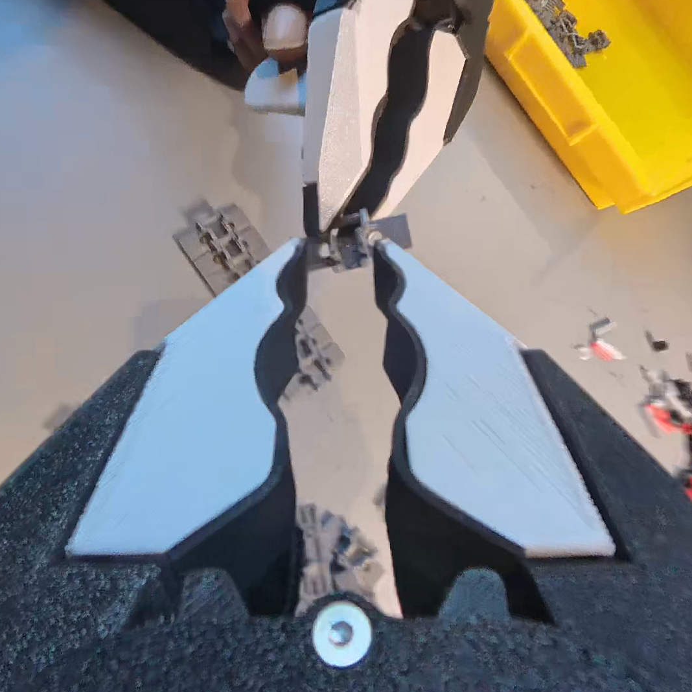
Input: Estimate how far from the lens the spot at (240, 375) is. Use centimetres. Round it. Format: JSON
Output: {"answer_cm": 9}
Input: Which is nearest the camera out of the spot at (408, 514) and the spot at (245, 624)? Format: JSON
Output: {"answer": "spot at (245, 624)"}
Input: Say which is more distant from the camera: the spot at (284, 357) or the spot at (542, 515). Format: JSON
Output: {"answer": "spot at (284, 357)"}
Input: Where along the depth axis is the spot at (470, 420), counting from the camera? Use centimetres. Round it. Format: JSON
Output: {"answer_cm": 8}
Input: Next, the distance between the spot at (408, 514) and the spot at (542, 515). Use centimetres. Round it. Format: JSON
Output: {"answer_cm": 2}
